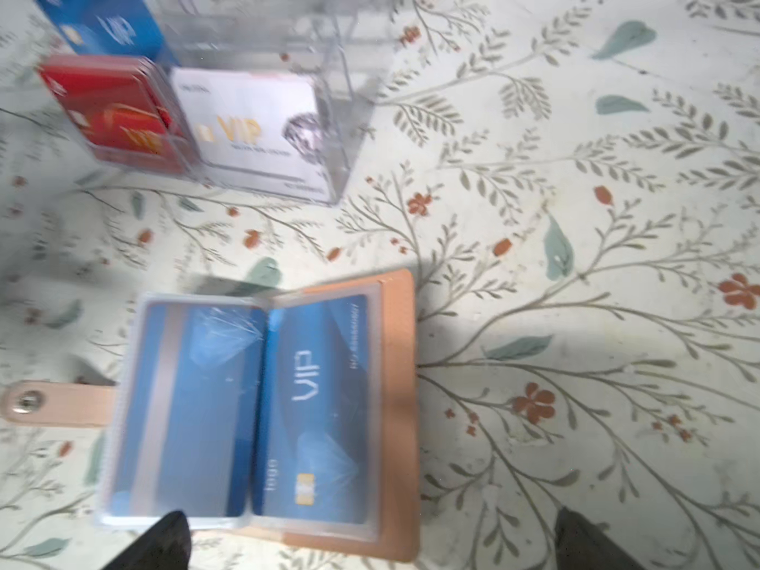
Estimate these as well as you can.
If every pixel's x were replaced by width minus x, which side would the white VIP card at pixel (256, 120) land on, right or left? Right
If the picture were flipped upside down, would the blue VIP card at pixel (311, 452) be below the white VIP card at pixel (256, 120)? No
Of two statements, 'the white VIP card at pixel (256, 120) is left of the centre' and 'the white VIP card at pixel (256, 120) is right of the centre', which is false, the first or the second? The second
